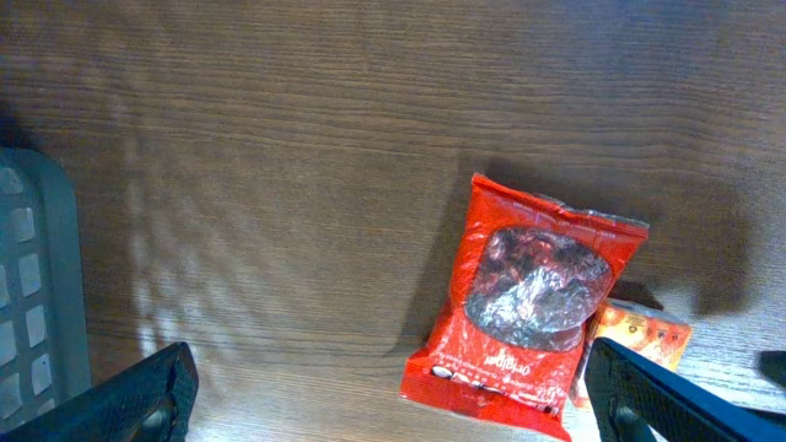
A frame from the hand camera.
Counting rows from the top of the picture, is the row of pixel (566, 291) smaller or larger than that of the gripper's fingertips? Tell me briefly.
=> The row number is smaller for pixel (566, 291).
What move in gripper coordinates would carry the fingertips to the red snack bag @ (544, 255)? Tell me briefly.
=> Shift 9.3 centimetres right, 5.5 centimetres down and 14.1 centimetres forward.
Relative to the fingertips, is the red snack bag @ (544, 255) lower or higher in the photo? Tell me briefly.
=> In the photo, the red snack bag @ (544, 255) appears higher than the fingertips.
